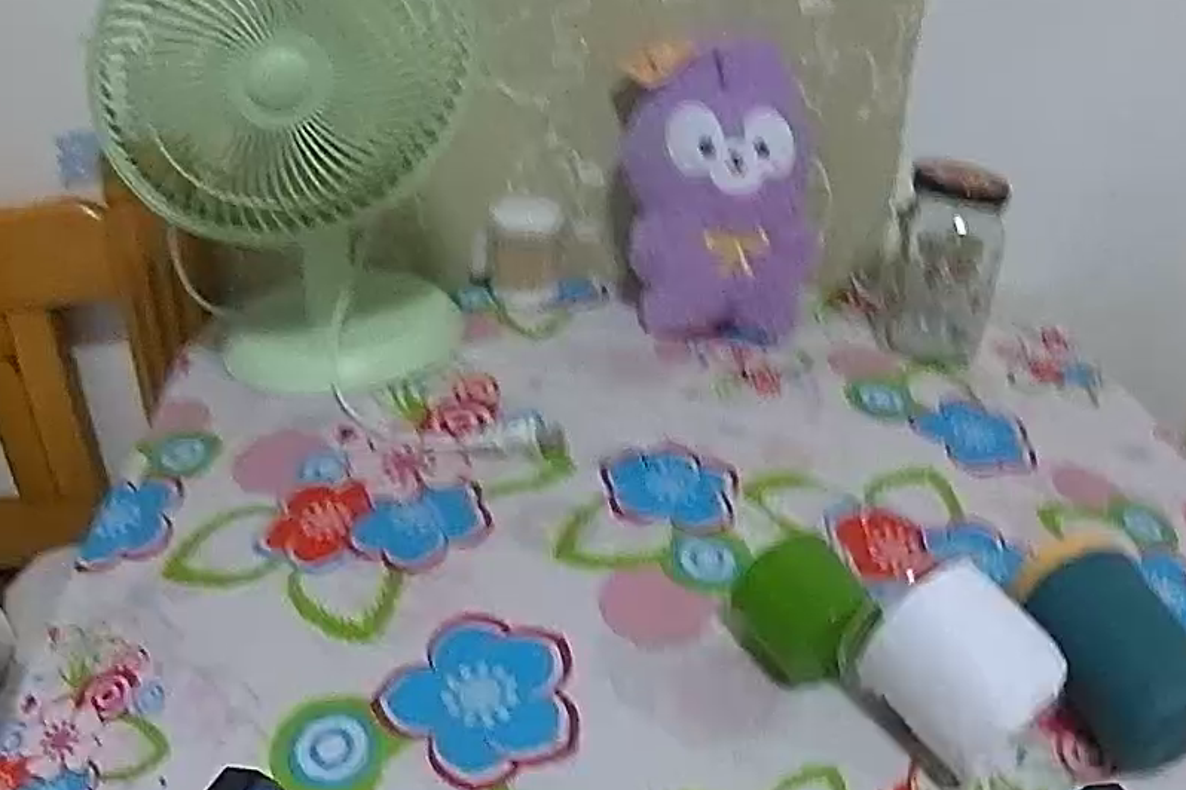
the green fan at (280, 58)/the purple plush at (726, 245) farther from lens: purple plush
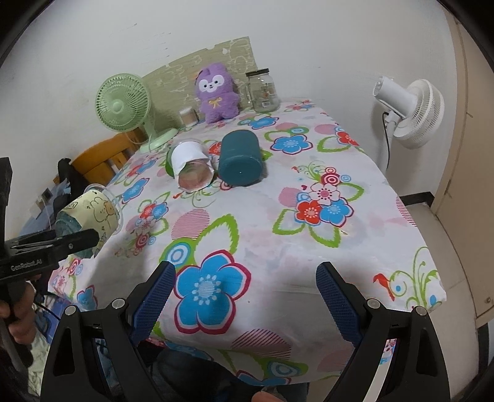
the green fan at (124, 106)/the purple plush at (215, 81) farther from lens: purple plush
